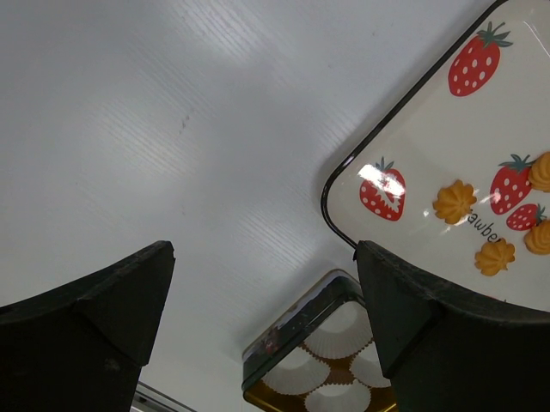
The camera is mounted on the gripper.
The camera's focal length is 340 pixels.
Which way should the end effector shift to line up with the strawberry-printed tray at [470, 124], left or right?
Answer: right
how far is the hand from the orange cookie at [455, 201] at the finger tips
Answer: around 27.0 cm
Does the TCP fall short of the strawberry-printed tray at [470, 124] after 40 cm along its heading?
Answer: nope
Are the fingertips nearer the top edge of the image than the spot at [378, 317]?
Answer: yep
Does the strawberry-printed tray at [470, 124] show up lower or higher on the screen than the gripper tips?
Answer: higher
